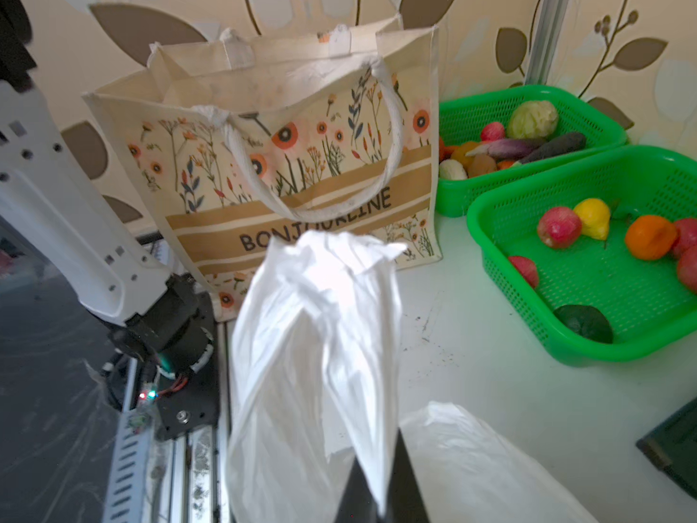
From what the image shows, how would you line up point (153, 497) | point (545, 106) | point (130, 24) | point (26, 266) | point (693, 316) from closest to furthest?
point (693, 316)
point (153, 497)
point (130, 24)
point (545, 106)
point (26, 266)

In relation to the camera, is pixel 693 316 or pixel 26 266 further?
pixel 26 266

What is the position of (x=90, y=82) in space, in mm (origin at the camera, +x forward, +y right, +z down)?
(504, -368, -241)

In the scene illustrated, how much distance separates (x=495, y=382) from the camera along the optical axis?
0.376 m

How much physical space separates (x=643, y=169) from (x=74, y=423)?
0.884 meters

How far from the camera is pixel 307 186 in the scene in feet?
1.296

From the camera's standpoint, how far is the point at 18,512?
38.3cm

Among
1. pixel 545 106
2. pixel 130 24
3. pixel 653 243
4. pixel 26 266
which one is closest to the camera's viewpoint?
pixel 653 243

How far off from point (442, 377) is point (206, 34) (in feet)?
1.856

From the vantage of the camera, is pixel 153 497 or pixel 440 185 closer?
pixel 153 497

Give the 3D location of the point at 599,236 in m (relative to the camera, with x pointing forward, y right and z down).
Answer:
(0.462, 0.394, -0.036)

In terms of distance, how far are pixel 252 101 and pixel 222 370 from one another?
340 millimetres

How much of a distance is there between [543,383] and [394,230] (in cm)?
27.6

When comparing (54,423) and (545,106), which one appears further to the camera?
(545,106)

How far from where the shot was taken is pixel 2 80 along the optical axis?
222 mm

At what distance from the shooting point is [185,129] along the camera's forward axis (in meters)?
0.324

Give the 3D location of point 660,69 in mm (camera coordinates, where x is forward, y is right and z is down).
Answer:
(448, 484, -280)

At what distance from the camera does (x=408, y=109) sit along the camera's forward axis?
0.394 meters

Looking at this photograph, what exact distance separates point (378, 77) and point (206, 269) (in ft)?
1.011

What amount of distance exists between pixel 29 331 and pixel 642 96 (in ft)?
3.416

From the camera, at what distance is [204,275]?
1.475 ft

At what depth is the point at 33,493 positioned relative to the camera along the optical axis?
1.290ft

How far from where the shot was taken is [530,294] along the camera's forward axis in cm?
33.8
